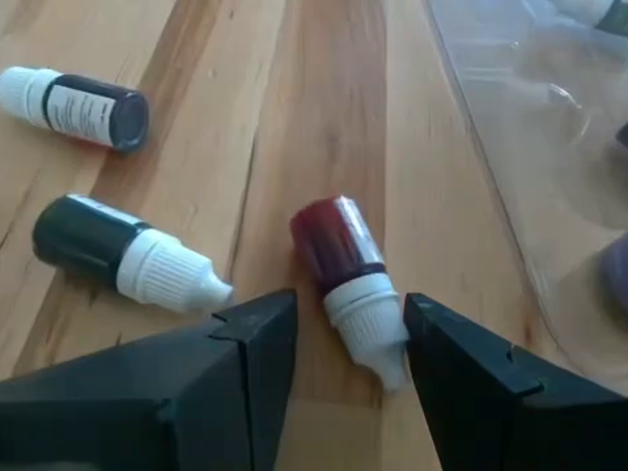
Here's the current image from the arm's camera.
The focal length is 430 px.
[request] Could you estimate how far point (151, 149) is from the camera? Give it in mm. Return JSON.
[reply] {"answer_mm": 134}
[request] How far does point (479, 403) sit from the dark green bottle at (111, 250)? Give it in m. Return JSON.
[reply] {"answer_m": 0.087}
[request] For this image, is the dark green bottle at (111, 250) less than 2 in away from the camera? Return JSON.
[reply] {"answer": false}
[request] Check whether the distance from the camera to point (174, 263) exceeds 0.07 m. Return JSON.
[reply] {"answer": true}
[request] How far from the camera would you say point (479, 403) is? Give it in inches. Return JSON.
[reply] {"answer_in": 2.6}
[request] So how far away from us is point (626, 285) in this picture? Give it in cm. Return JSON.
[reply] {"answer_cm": 11.3}
